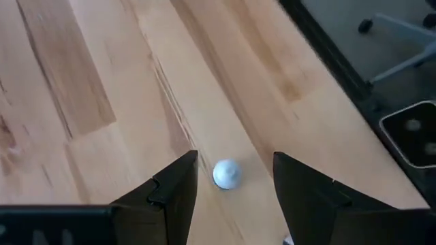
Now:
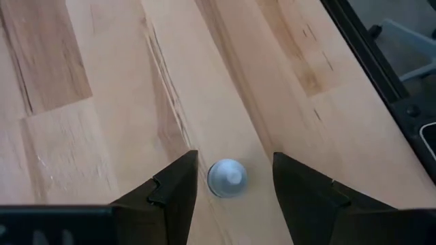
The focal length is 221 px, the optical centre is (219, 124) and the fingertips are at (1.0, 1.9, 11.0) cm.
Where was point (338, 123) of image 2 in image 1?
[315, 123]
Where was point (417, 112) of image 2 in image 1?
[378, 108]
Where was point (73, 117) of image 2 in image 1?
[103, 139]
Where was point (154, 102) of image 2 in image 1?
[165, 120]
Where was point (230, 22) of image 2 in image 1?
[219, 47]
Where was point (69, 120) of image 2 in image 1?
[100, 141]
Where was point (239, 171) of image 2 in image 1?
[236, 167]
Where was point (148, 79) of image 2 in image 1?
[158, 102]
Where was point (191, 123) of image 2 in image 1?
[196, 134]
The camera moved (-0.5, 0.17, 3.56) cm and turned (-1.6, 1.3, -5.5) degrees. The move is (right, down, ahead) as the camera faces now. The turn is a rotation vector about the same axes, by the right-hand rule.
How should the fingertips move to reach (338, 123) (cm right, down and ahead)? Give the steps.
In image 1: (315, 123)
Lens distortion: small
With the camera's turn undone = (315, 123) rotated by (1.6, -1.3, 5.5) degrees = (309, 126)
Disparity in x = 309 - 338 = -29 px
Pixels from centre = 309 - 219 = 90 px
Depth = (focal length × move right - pixels from centre × move ahead) / disparity = (221 × (-0.5) - 90 × 3.56) / (-29) = (-110.5 - 320.4) / (-29) = -430.9 / (-29) = 14.9 cm
Right of the camera = (x - centre x) × depth / focal length = (338 - 219) × 14.9 / 221 = 8.0 cm
Down from the camera = (y - centre y) × depth / focal length = (123 - 124) × 14.9 / 221 = -0.1 cm
From the fingertips = (right, down, depth) - fingertips = (8.0, -0.1, 14.9) - (1.0, 1.9, 11.0) = (7.0, -2.0, 3.9) cm
Would closing now pinch that exact spot? no
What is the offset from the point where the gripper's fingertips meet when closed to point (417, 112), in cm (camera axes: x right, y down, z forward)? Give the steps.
In image 1: (378, 108)
Lens distortion: small
With the camera's turn undone = (378, 108) rotated by (1.6, -1.3, 5.5) degrees = (372, 117)
Disparity in x = 372 - 417 = -45 px
Pixels from centre = 372 - 219 = 153 px
Depth = (focal length × move right - pixels from centre × move ahead) / disparity = (221 × (-0.5) - 153 × 3.56) / (-45) = (-110.5 - 544.68) / (-45) = -655.18 / (-45) = 14.6 cm
Right of the camera ≈ 13.3 cm
Down from the camera ≈ -0.8 cm
From the fingertips = (right, down, depth) - fingertips = (13.3, -0.8, 14.6) - (1.0, 1.9, 11.0) = (12.3, -2.7, 3.6) cm
Would closing now pinch that exact spot? no
